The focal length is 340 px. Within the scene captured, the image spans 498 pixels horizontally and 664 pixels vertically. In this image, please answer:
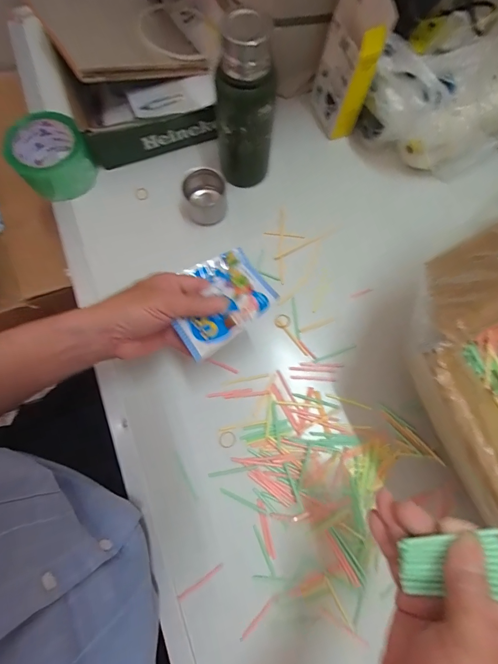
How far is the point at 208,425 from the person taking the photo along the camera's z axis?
43.4 cm

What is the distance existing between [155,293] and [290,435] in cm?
24.3

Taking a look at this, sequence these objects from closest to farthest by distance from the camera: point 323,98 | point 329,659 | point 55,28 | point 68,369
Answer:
point 68,369, point 329,659, point 323,98, point 55,28

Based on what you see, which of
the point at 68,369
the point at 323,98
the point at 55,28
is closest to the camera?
the point at 68,369

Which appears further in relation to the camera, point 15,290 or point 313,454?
point 15,290

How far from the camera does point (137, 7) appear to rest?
545 millimetres

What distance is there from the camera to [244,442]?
0.426 meters

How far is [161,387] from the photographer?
436mm

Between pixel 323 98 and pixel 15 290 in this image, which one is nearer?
pixel 323 98

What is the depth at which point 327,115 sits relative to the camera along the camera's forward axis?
530mm

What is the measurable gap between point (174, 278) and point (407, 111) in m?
0.383

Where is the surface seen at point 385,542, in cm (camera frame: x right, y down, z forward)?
(10.1, 15.6, 24.7)

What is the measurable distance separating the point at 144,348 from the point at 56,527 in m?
0.166

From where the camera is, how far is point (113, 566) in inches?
11.62

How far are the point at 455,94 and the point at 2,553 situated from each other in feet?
2.254

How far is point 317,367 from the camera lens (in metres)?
0.455

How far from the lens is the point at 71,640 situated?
0.751 ft

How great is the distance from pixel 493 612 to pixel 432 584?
35mm

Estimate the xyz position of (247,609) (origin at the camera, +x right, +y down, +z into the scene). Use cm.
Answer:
(-0.2, 31.7, 38.1)

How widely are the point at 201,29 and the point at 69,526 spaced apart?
78.8 centimetres

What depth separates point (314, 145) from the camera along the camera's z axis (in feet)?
1.781

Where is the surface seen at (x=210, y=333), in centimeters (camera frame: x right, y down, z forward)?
(-3.9, 0.1, 34.2)

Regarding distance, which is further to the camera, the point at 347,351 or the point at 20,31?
the point at 20,31
